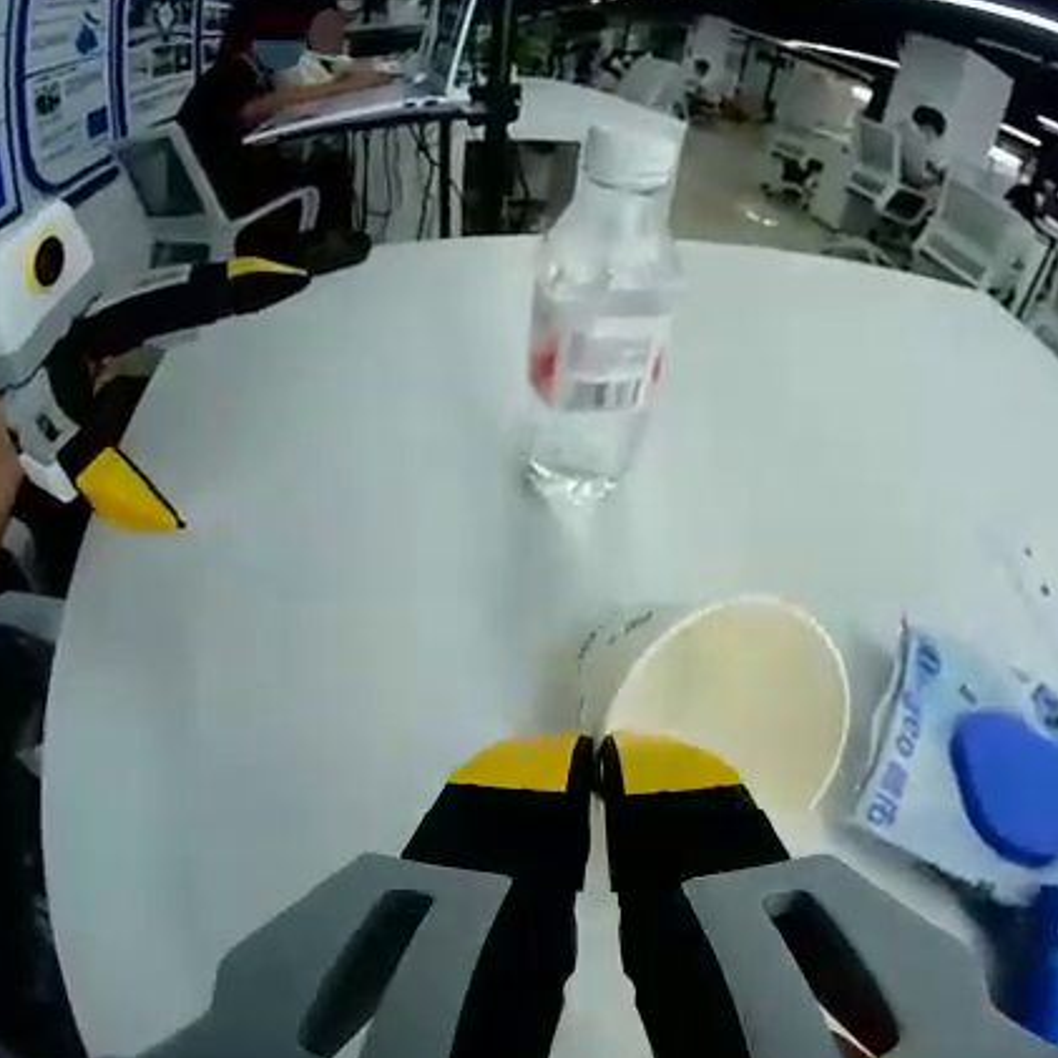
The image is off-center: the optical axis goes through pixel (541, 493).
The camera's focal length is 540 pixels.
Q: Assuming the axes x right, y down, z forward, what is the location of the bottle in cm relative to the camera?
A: 0.5, -8.4, 17.9
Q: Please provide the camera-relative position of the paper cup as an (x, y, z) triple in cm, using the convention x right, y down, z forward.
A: 4.9, 5.3, 13.0
